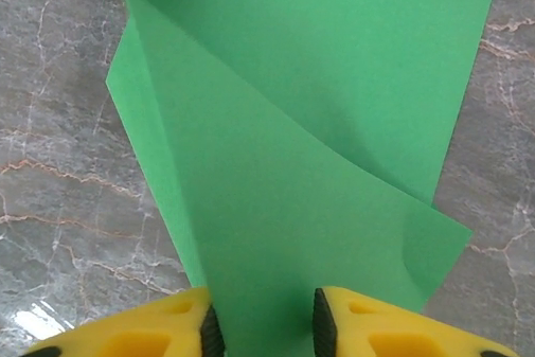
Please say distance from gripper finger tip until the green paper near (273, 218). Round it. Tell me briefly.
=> Around 2 cm, I'd say.
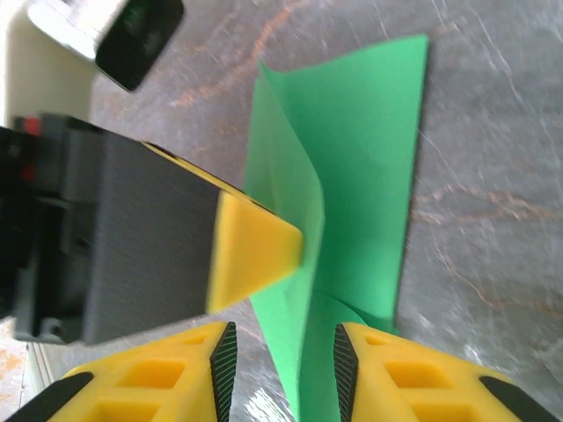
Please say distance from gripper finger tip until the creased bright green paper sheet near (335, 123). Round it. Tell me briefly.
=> Around 9 cm, I'd say.
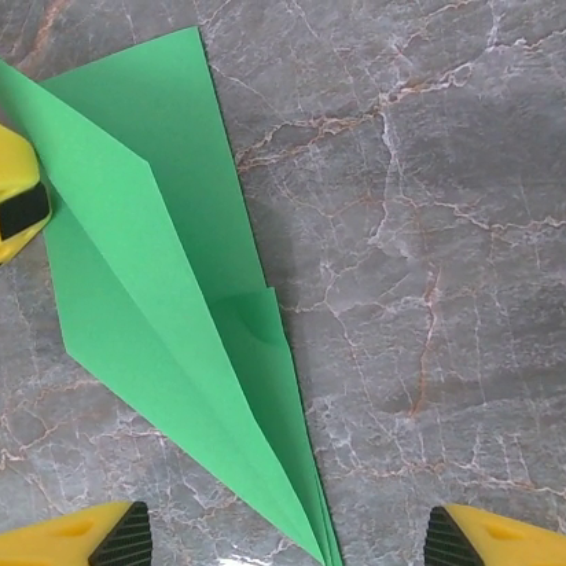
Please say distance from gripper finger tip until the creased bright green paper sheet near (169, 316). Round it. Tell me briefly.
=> Around 9 cm, I'd say.
